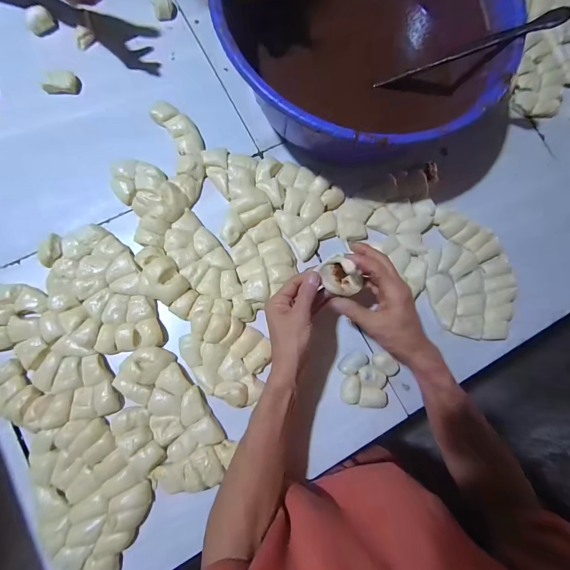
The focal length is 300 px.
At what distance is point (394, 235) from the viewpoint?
496 mm

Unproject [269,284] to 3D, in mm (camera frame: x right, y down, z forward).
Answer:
(-24, 0, 452)

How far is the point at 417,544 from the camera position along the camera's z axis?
0.265 metres

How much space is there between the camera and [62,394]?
0.415 m

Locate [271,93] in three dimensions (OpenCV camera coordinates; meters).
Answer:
(-0.016, -0.231, 0.372)

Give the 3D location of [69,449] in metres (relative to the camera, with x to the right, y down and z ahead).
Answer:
(-0.289, 0.222, 0.393)

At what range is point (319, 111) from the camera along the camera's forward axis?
2.288 feet

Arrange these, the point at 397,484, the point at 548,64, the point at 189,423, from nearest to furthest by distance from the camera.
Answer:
1. the point at 397,484
2. the point at 189,423
3. the point at 548,64

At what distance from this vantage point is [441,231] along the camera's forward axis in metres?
0.508

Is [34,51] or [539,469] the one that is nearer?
[34,51]

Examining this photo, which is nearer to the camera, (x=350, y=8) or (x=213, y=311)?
(x=213, y=311)

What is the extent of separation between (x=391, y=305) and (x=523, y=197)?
55.6 cm

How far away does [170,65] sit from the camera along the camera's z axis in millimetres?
538

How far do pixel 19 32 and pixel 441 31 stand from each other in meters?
0.701

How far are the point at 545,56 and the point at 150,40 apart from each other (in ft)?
2.381

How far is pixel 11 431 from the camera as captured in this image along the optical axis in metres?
0.413

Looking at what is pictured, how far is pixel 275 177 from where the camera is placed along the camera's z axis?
496 millimetres

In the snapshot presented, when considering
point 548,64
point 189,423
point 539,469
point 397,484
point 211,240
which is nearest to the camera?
point 397,484

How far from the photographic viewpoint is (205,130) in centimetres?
53.8

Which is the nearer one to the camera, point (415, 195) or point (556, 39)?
point (415, 195)

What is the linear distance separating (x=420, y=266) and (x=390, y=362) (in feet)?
0.535

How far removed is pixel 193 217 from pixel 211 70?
0.901 feet

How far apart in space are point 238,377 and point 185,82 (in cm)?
51.2
